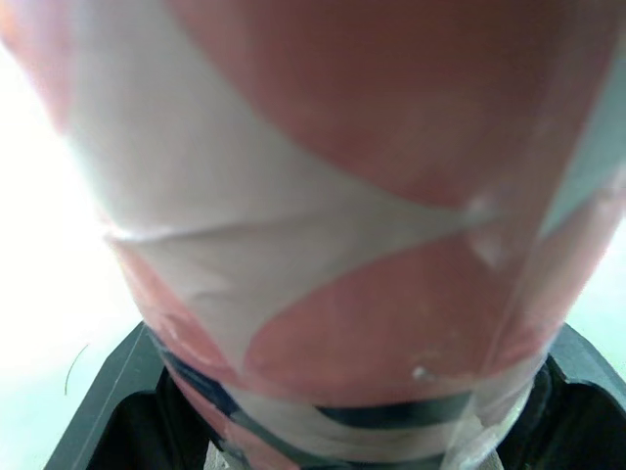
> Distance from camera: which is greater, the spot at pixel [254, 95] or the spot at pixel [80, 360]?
The spot at pixel [80, 360] is the more distant one.
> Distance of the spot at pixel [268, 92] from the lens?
It's about 6.5 cm away.
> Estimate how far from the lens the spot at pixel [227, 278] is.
It's 6.2 cm away.
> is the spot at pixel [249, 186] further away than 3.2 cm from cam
Yes.
